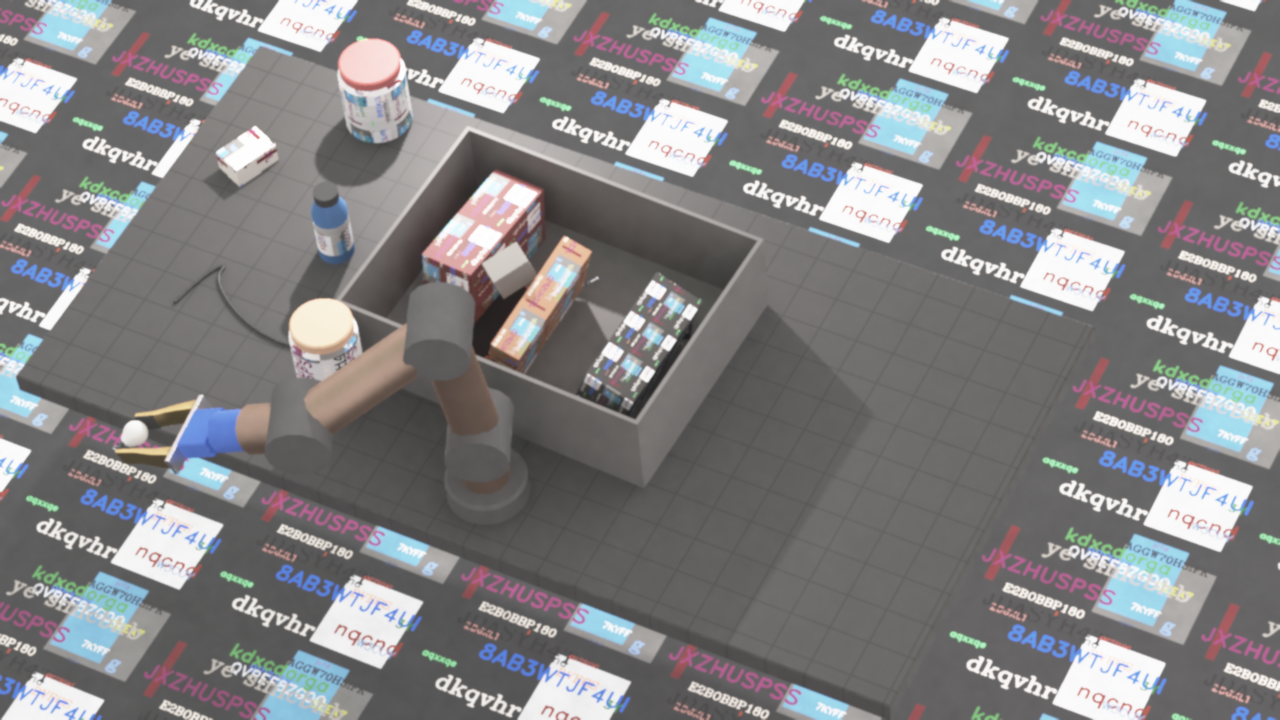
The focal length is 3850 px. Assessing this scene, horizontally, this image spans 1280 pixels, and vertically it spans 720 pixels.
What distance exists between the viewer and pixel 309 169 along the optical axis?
4.72 meters

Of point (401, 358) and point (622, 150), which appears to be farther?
point (622, 150)

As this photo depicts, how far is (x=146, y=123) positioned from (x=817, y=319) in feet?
5.14

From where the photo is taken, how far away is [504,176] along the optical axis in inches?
180.20

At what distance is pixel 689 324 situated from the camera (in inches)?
175.29

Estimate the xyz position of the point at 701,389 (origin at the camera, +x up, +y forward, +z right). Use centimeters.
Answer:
(-3.4, 444.5, 7.1)

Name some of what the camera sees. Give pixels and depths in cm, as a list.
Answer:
- bulb (132, 435): 433.7 cm

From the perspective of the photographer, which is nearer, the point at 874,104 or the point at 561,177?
the point at 561,177

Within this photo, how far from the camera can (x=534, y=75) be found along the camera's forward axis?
226.31 inches

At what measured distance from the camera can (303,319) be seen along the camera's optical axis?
173.03 inches

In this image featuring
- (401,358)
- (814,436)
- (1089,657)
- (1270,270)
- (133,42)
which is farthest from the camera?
(133,42)

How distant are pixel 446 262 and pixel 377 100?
0.968 feet

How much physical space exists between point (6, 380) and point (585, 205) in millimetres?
1226

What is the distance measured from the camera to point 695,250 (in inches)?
178.33

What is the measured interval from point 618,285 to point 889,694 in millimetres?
660

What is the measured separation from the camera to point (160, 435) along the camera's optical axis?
4.50 metres

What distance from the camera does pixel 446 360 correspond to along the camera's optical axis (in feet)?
13.60

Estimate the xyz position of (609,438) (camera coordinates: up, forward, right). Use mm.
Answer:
(-89, 4349, -34)
